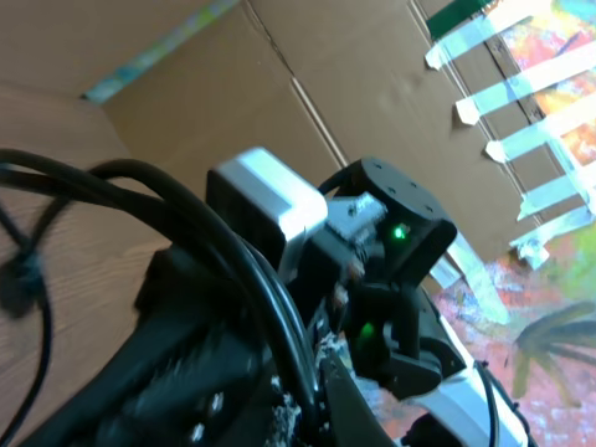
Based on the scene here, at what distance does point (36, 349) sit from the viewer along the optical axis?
0.533 m

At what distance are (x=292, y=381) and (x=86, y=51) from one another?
0.922 meters

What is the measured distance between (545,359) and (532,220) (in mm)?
342

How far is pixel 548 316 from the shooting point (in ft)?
3.020

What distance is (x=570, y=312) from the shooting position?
0.909 m

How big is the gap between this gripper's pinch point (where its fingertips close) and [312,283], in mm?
52

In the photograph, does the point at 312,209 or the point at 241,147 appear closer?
the point at 312,209

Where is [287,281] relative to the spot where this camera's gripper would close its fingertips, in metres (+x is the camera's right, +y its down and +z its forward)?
(-0.006, -0.013, 0.052)

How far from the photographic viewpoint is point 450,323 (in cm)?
96.3

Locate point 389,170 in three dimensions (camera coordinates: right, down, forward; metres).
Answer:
(0.055, -0.032, 0.241)

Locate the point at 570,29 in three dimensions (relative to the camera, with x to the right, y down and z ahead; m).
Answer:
(0.568, -0.405, 0.812)

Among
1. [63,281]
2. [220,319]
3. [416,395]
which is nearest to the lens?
[220,319]

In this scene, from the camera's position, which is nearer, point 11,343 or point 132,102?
point 11,343

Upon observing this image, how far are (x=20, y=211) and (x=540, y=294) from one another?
104.7 centimetres

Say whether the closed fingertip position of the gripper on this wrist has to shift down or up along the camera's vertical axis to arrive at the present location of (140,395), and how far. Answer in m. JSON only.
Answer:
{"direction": "down", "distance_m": 0.025}

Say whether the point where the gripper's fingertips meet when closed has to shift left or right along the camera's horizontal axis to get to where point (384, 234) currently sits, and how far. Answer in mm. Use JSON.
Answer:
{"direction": "right", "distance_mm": 45}

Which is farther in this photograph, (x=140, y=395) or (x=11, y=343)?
(x=11, y=343)

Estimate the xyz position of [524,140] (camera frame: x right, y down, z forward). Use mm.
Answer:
(499, -182, 865)

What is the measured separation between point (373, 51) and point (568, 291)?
2.318 ft

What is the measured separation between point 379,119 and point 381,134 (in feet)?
0.111

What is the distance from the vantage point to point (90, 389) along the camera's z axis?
13.5cm

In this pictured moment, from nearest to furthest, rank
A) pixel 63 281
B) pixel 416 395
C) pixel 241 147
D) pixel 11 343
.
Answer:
pixel 416 395
pixel 11 343
pixel 63 281
pixel 241 147

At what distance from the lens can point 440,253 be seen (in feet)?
0.794

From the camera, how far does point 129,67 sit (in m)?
0.961

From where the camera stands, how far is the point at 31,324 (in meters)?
0.544

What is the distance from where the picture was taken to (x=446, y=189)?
2.990ft

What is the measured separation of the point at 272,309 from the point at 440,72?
918 millimetres
